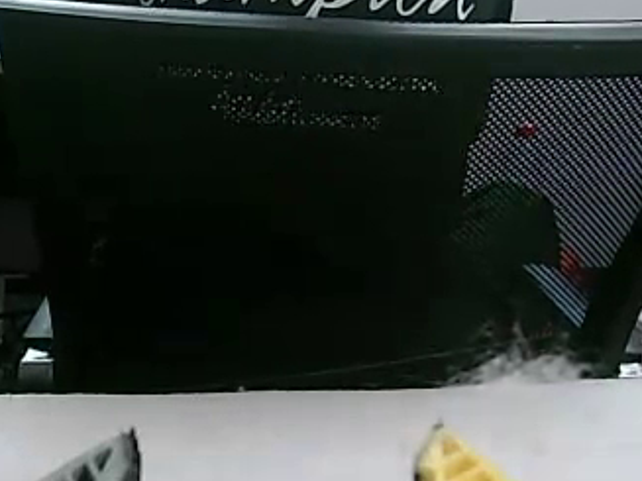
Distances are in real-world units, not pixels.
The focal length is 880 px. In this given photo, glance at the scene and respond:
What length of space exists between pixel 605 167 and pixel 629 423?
7.66 inches

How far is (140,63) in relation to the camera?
48.4cm

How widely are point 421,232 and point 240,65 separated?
0.185m

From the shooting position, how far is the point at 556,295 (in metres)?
0.676

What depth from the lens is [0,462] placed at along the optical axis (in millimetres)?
387

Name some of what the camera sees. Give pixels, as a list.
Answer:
- black mesh chair (366, 189)

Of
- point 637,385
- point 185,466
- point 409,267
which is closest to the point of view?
point 185,466

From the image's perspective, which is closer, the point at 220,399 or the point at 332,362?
the point at 220,399

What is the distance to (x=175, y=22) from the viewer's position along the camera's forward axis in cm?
45.9

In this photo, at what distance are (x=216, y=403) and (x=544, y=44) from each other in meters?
0.249

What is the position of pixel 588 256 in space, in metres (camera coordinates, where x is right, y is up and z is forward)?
(0.187, -0.012, 0.658)

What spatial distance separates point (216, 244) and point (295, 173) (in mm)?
78

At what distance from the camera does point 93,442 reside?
1.332 ft

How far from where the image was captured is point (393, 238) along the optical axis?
0.599 metres

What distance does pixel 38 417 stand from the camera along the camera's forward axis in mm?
421

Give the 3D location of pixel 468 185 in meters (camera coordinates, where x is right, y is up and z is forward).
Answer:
(0.092, 0.034, 0.577)

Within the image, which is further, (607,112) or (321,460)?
(607,112)

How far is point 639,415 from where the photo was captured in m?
0.465
